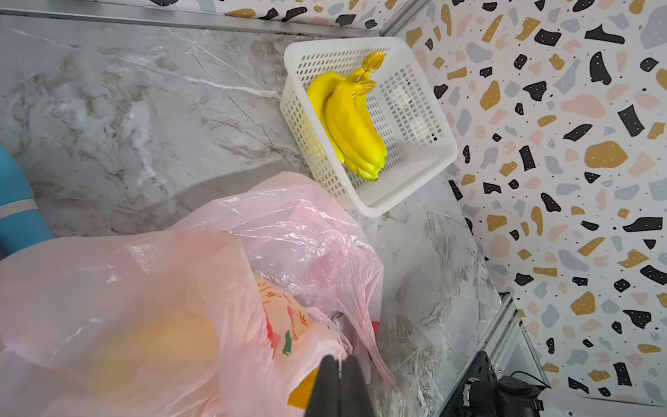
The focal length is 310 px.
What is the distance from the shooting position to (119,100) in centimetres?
38.1

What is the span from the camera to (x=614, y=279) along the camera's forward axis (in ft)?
2.166

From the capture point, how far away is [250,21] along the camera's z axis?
21.79 inches

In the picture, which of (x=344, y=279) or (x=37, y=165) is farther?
(x=344, y=279)

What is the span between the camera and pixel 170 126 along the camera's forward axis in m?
0.409

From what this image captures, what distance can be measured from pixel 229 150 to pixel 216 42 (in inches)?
6.77

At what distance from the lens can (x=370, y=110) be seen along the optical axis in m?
0.662

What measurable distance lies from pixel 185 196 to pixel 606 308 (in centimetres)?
88.0

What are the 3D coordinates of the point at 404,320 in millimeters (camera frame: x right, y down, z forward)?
(130, 189, 569)

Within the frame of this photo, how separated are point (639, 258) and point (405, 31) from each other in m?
0.710

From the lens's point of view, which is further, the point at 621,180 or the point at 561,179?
the point at 561,179

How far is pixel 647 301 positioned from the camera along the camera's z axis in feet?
2.080

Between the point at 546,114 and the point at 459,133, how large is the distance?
0.624 ft

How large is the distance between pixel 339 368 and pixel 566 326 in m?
0.907

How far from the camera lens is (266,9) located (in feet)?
1.834

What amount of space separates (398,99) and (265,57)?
0.298 meters

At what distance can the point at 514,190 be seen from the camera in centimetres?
74.1

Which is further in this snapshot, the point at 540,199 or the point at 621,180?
the point at 540,199

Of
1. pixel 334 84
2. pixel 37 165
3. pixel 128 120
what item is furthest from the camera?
pixel 334 84

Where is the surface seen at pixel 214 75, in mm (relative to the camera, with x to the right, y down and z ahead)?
(-179, -188, 466)

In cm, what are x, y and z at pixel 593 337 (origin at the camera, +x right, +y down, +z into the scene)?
(61.1, 28.2, 72.4)

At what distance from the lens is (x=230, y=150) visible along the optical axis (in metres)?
0.450

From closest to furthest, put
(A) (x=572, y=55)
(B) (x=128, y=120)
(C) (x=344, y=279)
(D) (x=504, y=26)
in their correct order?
(B) (x=128, y=120)
(C) (x=344, y=279)
(A) (x=572, y=55)
(D) (x=504, y=26)
